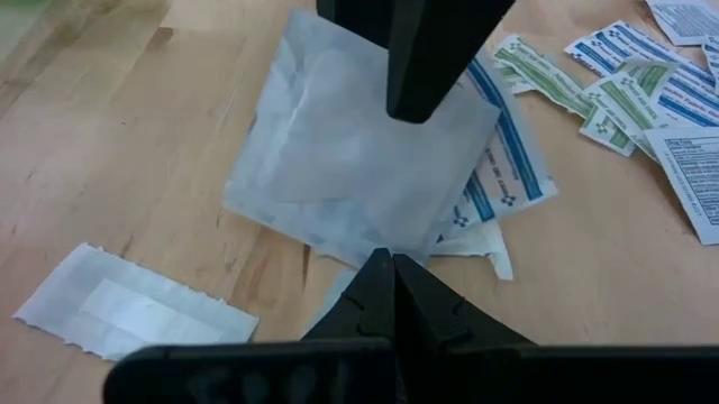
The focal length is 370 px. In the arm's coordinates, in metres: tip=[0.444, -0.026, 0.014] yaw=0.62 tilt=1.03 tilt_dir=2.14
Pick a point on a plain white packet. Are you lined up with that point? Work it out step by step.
Plain white packet: pixel (348, 177)
Spot straight below the gripper: (395, 272)
Error right in the image ≈ -0.016 m
Error up in the image ≈ 0.022 m
Image right, in the arm's axes = (cos(yaw), sin(yaw)) = (cos(0.62), sin(0.62)) = (0.814, 0.581)
Image up, in the arm's axes = (-sin(yaw), cos(yaw)) = (-0.581, 0.814)
Move = error right · image right + error up · image up = -0.016 · (0.814, 0.581) + 0.022 · (-0.581, 0.814) = (-0.026, 0.009) m
New position = tip + move = (0.444, -0.026) + (-0.026, 0.009) = (0.418, -0.017) m
Distance to move = √((-0.026)² + 0.009²) = 0.028 m
Lined up (within 0.02 m)? 0.028 ≥ 0.02, so no
